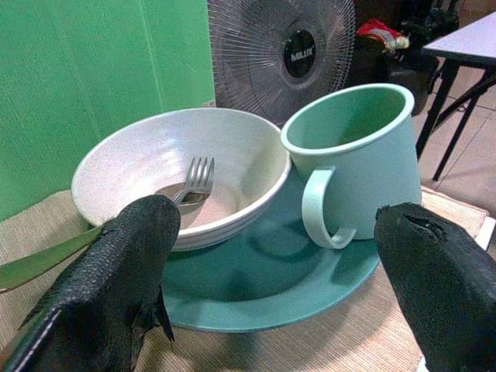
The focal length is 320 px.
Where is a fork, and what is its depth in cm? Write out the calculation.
Location: (198, 182)
Edges: (186, 176), (211, 190)
Size in pixels = √((211 − 186)² + (190 − 176)²) = 29 px
True size ≈ 2.6 cm
Depth = focal length × true size ÷ size in pixels = 320 × 2.6 ÷ 29 = 28.7 cm
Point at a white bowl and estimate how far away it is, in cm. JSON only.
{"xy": [147, 156], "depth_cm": 27.3}
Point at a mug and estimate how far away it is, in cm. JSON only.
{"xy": [369, 143], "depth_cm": 16.4}
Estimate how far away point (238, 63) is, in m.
0.57
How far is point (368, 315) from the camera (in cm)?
19.6
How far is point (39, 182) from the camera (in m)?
0.29
